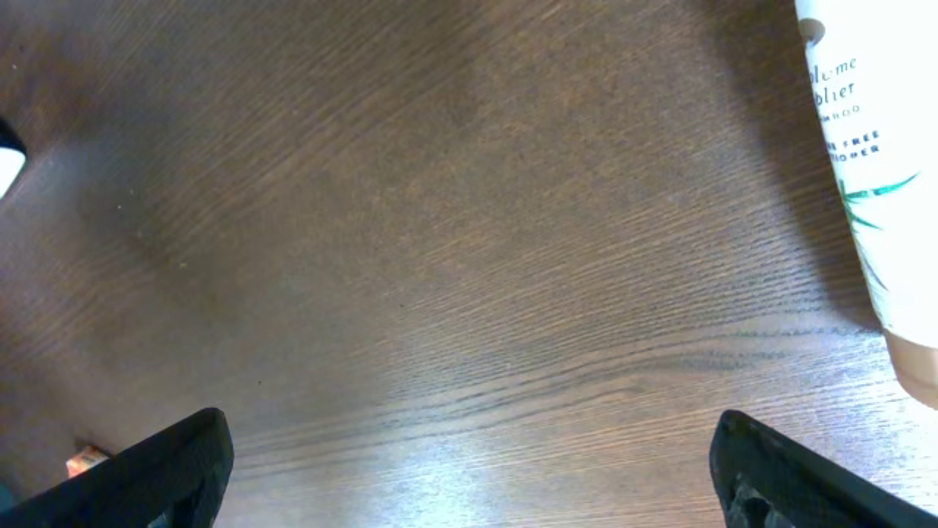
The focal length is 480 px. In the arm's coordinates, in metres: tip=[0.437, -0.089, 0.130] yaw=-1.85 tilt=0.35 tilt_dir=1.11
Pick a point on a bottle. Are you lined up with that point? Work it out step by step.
Bottle: at (871, 37)
Spot straight below the gripper: (568, 238)
Gap right in the image ≈ 0.078 m
Gap up in the image ≈ 0.077 m
Image right, in the arm's axes = (cos(yaw), sin(yaw)) = (cos(-1.85), sin(-1.85)) = (-0.276, -0.961)
Image up, in the arm's axes = (-sin(yaw), cos(yaw)) = (0.961, -0.276)
Move = gap right · image right + gap up · image up = 0.078 · (-0.276, -0.961) + 0.077 · (0.961, -0.276) = (0.052, -0.096) m
Target = tip + move = (0.437, -0.089) + (0.052, -0.096) = (0.489, -0.185) m
Distance to move = √(0.052² + (-0.096)²) = 0.109 m
Lined up (within 0.02 m)? 0.109 ≥ 0.02, so no
